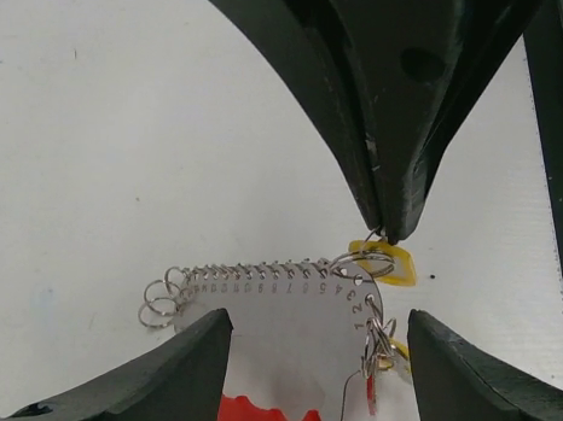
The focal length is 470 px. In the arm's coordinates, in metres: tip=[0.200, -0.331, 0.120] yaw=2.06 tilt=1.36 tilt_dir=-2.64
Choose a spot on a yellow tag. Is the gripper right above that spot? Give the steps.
Yellow tag: at (404, 276)
Going straight down, the gripper lands at: (326, 399)
Offset right in the picture: about 0.034 m
Offset up in the picture: about 0.023 m
Picture right, in the arm's axes = (cos(yaw), sin(yaw)) = (cos(2.06), sin(2.06)) = (-0.470, 0.883)
Picture up, in the arm's axes = (-sin(yaw), cos(yaw)) = (-0.883, -0.470)
Move = offset right * picture right + offset up * picture up = 0.034 * (-0.470, 0.883) + 0.023 * (-0.883, -0.470) = (-0.036, 0.019) m
New position = tip + move = (0.200, -0.331) + (-0.036, 0.019) = (0.164, -0.312) m
Length of the move = sqrt((-0.036)^2 + 0.019^2) = 0.041 m
Lined up (within 0.02 m)? 0.041 >= 0.02, so no
